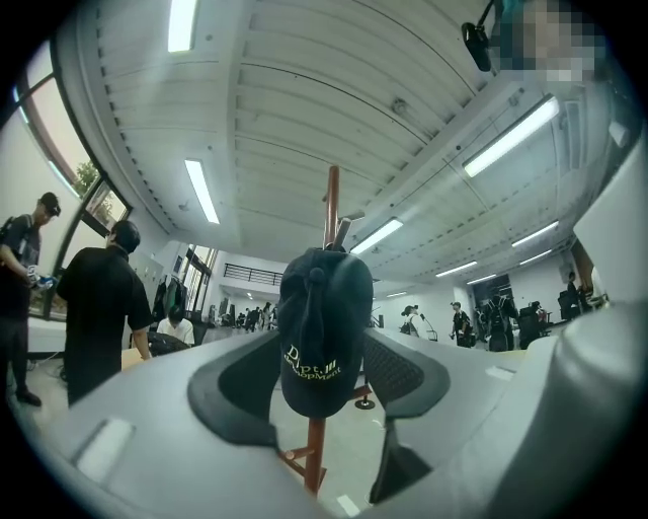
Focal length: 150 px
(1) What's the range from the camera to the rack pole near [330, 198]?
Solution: 0.37 m
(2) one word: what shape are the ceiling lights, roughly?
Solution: Rectangular
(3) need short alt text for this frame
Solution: Fisheye view of a cap hanging on a wooden stand in a busy room
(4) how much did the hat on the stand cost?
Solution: Can't tell from a photo
